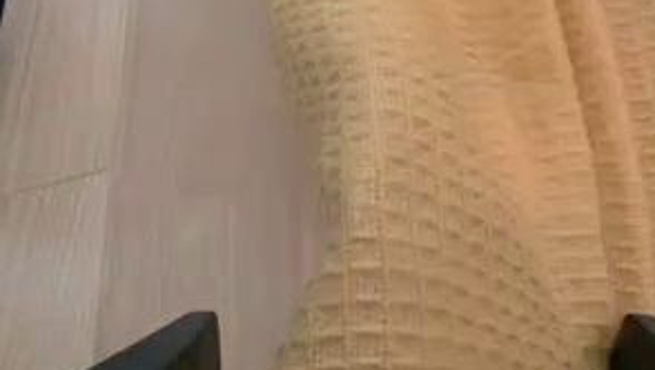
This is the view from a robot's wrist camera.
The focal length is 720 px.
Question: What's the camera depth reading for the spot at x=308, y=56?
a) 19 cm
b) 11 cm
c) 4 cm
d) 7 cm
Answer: b) 11 cm

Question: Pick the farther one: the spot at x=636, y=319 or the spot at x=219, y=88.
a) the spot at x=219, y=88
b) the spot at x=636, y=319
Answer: a) the spot at x=219, y=88

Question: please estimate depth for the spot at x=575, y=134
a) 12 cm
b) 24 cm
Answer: a) 12 cm

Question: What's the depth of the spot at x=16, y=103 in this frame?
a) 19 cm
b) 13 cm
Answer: a) 19 cm

